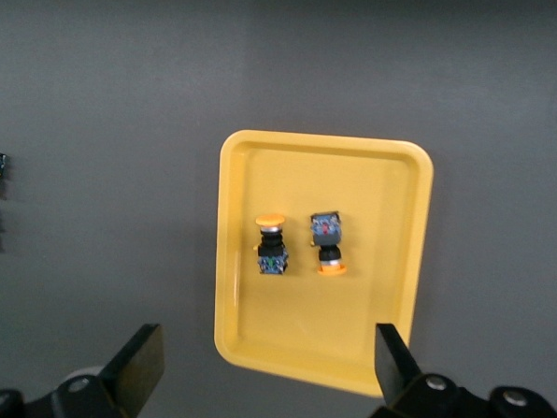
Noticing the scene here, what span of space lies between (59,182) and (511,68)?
66.7cm

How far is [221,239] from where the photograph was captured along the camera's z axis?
498mm

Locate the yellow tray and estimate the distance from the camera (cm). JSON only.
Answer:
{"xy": [395, 265], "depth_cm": 46.6}

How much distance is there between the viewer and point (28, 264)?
64.4cm

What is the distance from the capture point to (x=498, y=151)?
1.364 ft

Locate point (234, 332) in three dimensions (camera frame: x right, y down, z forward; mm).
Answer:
(-66, 184, 539)

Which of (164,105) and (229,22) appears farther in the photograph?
(164,105)

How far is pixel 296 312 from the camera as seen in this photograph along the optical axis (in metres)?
0.515

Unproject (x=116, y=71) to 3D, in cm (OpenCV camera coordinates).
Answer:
(-24.2, -20.5, 54.1)

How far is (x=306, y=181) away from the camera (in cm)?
48.3

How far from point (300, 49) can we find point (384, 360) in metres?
0.421

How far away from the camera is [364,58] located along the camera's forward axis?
17.40 inches

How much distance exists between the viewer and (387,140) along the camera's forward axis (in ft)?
1.392

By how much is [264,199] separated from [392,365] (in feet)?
1.285

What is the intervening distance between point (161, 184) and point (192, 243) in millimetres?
101

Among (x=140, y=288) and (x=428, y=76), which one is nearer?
(x=428, y=76)

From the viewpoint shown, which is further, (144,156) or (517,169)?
(144,156)

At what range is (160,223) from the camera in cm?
55.7
